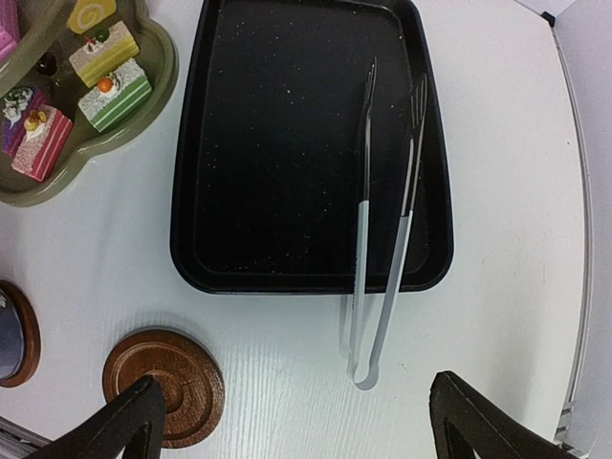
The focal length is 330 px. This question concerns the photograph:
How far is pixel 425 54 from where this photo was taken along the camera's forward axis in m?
0.301

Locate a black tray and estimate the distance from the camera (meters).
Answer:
[287, 258], 0.275 meters

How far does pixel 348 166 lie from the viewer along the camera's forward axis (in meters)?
0.294

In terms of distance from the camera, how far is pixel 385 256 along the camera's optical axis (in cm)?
28.7

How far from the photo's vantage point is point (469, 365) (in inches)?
11.27

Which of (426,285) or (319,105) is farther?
(319,105)

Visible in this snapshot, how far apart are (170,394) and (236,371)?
62 mm

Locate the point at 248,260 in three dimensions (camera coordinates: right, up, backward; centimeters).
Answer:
(-4.3, -2.5, -27.1)

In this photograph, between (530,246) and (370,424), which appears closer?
(370,424)

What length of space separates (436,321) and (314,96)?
0.808 ft

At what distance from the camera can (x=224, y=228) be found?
0.271 m

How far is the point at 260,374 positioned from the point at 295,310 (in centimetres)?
6.3

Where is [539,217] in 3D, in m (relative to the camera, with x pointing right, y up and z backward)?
(0.288, 0.015, -0.322)

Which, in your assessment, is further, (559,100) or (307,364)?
(559,100)

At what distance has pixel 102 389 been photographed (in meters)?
0.237

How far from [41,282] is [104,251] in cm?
7.8

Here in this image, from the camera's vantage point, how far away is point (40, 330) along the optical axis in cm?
23.5

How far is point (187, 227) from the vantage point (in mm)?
262
